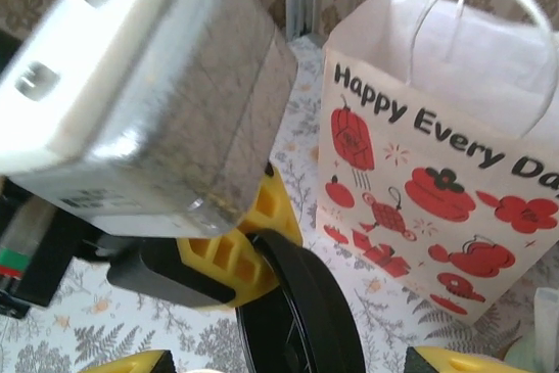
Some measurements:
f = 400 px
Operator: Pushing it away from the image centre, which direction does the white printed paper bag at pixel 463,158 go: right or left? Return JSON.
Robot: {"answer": "right"}
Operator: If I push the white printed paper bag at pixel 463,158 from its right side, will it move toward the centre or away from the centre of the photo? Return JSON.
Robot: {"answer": "toward the centre"}
